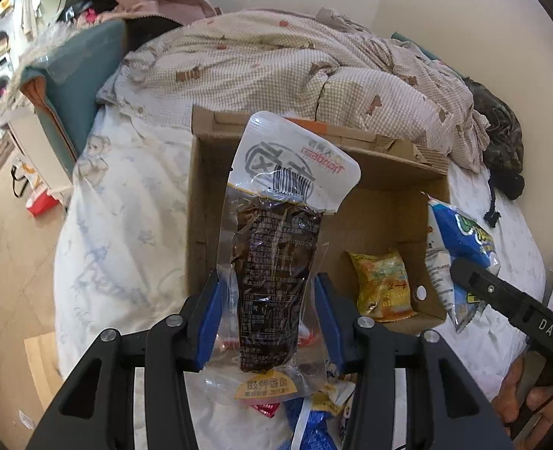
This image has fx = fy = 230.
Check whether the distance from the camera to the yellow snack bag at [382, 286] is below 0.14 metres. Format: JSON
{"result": false}
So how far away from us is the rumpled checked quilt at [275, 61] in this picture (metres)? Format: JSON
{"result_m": 0.404}
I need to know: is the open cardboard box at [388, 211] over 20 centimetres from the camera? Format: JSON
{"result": true}
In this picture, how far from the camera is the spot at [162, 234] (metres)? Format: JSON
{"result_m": 0.282}
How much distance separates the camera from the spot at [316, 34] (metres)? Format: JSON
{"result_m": 0.422}
